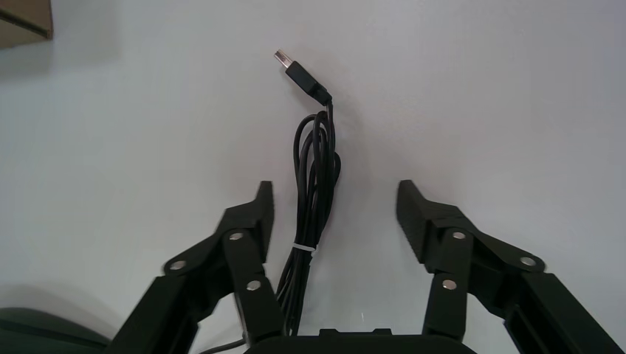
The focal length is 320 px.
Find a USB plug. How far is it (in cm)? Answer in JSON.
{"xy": [294, 69], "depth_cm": 17.9}
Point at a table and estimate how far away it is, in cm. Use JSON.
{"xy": [341, 193], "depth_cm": 19.4}
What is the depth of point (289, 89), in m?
0.192
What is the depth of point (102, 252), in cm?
22.4
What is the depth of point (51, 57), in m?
0.219
